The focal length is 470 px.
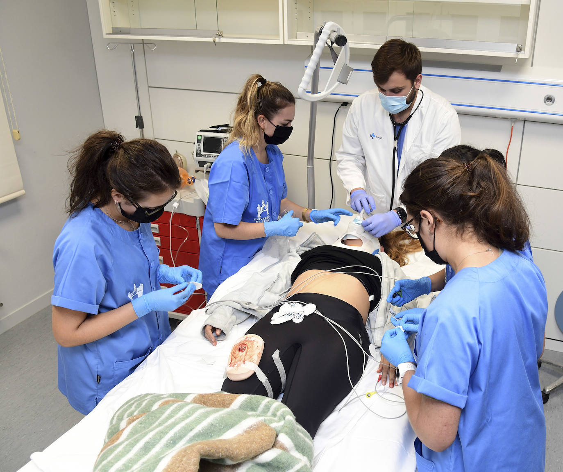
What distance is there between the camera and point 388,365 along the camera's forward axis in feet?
4.84

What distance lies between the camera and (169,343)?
161 centimetres

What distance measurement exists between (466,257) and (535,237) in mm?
1893

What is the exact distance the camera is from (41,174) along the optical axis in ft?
10.2

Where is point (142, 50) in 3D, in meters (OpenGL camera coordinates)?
(-0.96, 1.28, -3.22)

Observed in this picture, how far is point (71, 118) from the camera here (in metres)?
3.29

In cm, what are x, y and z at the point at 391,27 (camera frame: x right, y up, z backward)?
(59, 113, -254)

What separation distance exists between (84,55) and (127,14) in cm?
51

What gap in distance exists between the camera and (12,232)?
2959mm

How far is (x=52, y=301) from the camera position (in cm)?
134

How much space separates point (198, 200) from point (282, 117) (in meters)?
0.85

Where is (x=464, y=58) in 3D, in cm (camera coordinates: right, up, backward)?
(100, 97, -255)

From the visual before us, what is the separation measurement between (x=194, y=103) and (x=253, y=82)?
4.40 feet

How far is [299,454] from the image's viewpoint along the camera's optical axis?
1.06 metres

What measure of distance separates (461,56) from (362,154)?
2.57 feet

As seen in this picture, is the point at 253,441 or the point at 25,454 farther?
the point at 25,454

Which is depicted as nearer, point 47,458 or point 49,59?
point 47,458

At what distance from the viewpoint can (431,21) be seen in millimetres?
2459

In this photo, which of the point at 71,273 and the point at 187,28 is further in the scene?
the point at 187,28

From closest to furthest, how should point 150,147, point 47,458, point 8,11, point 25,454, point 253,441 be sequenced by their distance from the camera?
point 253,441 → point 47,458 → point 150,147 → point 25,454 → point 8,11

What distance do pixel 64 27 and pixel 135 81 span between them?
1.80 feet

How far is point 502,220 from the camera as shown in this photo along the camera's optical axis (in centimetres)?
104

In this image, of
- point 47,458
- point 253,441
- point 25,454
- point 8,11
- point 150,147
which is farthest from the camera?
point 8,11
